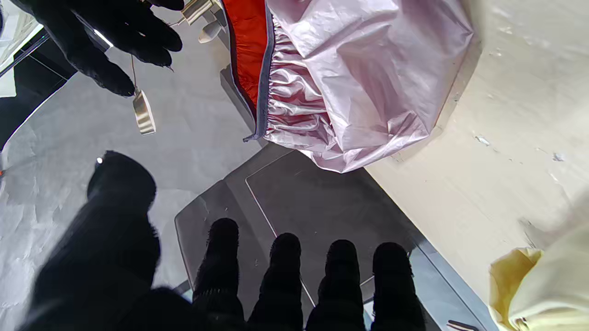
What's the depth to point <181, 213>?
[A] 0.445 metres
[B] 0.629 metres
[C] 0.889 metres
B
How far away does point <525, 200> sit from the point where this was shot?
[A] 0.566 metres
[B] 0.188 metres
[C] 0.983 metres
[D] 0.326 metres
B
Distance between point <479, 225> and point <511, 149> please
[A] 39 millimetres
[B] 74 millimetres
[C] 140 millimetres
C
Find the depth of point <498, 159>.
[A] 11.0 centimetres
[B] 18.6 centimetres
B
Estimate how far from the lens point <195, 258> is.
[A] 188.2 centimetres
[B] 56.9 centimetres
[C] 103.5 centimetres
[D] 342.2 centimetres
B
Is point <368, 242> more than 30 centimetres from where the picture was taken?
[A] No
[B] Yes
B
